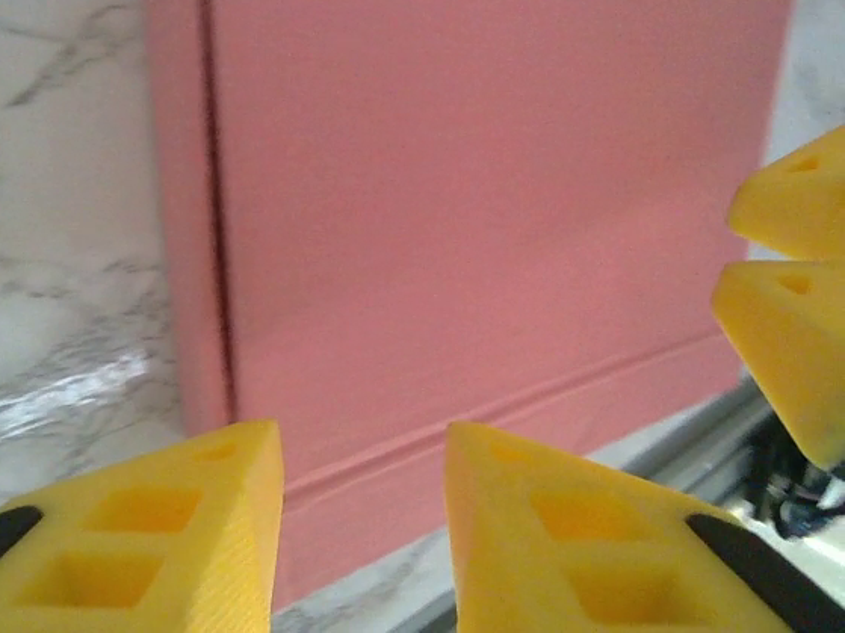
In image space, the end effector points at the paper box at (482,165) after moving up.
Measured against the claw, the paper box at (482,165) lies right.
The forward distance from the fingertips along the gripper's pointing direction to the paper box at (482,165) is 9.1 centimetres.
